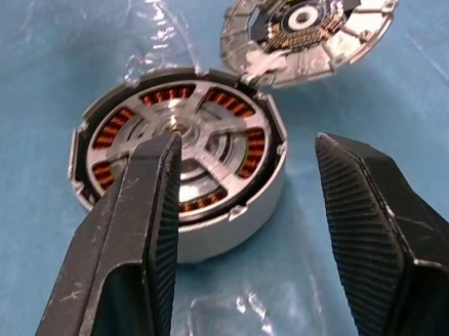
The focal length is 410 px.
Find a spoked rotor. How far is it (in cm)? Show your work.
Location: (204, 130)
Edge pixels: (93, 103), (275, 206)
Size in the image = √((275 − 93)² + (206 − 103)²) = 209 px
Physical size ≈ 9.5 cm
Distance from the camera = focal length × physical size ÷ size in the image = 410 × 9.5 ÷ 209 = 18.6 cm
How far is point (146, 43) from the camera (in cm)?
28.5
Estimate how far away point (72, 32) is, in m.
0.304
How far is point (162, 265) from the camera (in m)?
0.069
